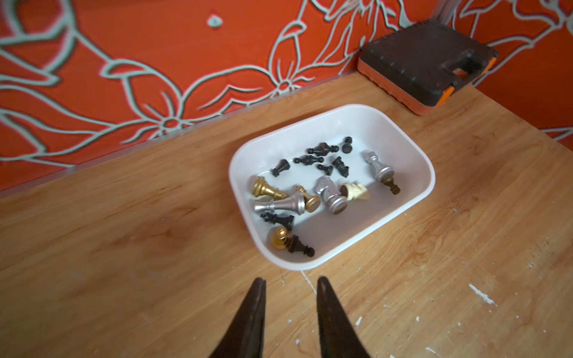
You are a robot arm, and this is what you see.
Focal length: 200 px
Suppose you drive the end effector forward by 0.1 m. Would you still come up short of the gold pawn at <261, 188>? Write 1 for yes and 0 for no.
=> 1
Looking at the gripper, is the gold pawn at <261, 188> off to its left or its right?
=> left
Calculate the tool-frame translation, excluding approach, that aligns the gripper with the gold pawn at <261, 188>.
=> left by 0.038 m, down by 0.053 m
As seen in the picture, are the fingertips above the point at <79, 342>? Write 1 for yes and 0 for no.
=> 1
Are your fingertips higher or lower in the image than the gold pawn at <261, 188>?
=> lower
